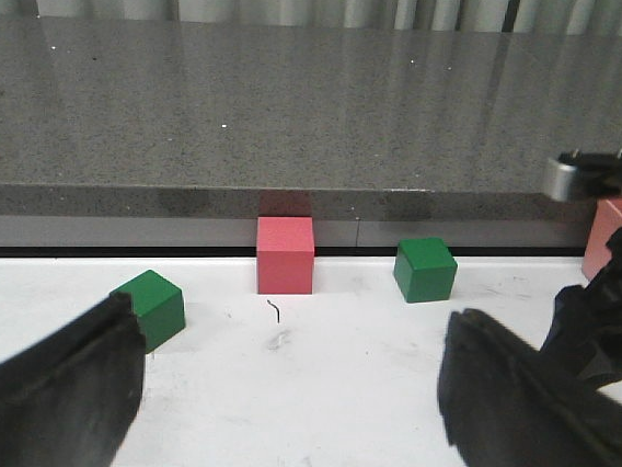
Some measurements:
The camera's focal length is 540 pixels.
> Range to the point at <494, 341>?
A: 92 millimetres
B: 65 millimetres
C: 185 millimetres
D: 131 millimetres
A
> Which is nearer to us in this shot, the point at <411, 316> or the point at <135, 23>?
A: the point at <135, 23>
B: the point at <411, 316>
B
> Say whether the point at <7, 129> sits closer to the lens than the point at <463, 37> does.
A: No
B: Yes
B
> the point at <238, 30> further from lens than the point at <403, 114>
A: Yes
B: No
A
